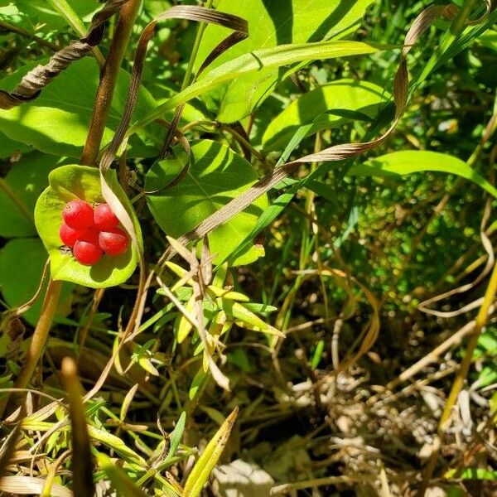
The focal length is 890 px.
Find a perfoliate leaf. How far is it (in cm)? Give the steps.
Pixel: (53, 220)
Edges: (61, 166), (103, 287)
Span in the image = √((103 − 61)² + (287 − 166)²) = 128 px
Real span ≈ 3.6 cm
Distance from the camera = focal length × real span ÷ span in the image = 890 × 3.6 ÷ 128 = 25.0 cm
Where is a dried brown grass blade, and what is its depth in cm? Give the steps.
Pixel: (322, 154)
Edges: (161, 261), (446, 7)
Span in the image = √((446 − 161)² + (261 − 7)²) = 382 px
Real span ≈ 10.7 cm
Distance from the camera = focal length × real span ÷ span in the image = 890 × 10.7 ÷ 382 = 24.9 cm
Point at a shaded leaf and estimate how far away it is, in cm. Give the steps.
Pixel: (324, 109)
Edges: (262, 136), (382, 88)
Span in the image = √((382 − 262)² + (136 − 88)²) = 129 px
Real span ≈ 4.1 cm
Distance from the camera = focal length × real span ÷ span in the image = 890 × 4.1 ÷ 129 = 28.3 cm
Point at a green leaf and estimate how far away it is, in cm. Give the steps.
Pixel: (257, 66)
Edges: (130, 128), (373, 46)
Span in the image = √((373 − 130)² + (128 − 46)²) = 256 px
Real span ≈ 6.6 cm
Distance from the camera = focal length × real span ÷ span in the image = 890 × 6.6 ÷ 256 = 22.9 cm
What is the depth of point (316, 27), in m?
0.264
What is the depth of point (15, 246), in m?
0.302
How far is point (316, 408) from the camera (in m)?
0.365
